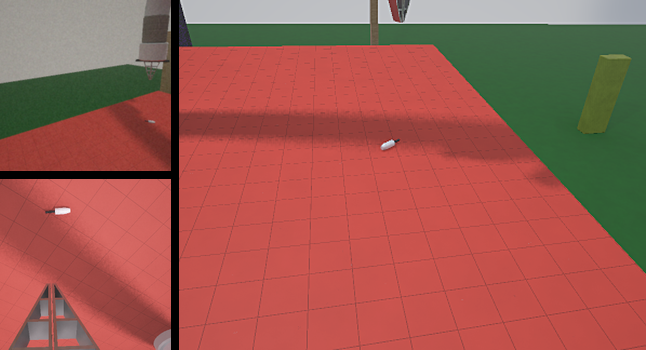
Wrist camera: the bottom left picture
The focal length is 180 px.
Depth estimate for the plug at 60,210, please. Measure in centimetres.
25.0 centimetres.
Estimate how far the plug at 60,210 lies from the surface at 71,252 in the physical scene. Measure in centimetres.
7.6 centimetres.
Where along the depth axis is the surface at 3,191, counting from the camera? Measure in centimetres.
22.8 centimetres.
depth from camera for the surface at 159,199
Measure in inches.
11.0 inches.
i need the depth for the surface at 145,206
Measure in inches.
11.1 inches.
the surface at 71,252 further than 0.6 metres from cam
No.
